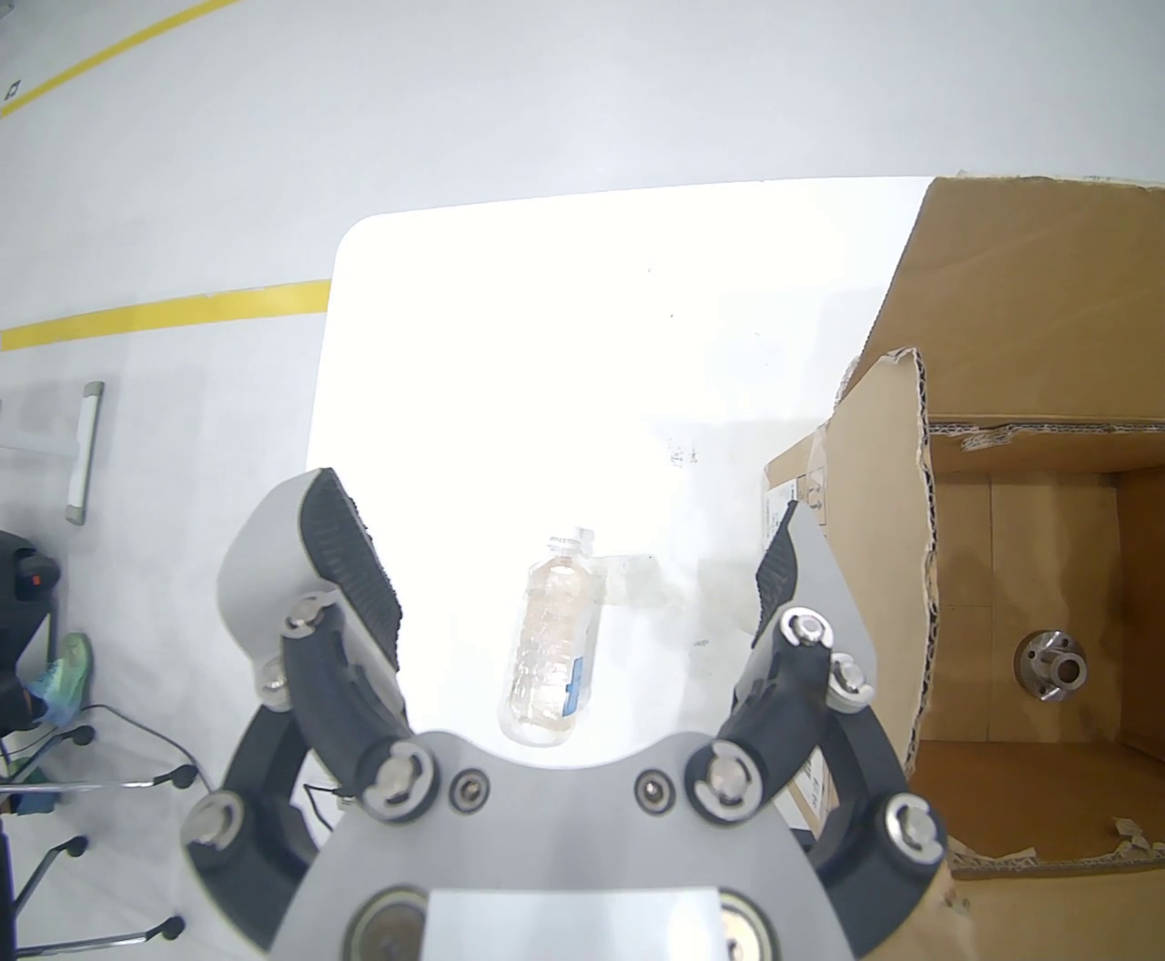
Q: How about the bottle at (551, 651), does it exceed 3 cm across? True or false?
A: true
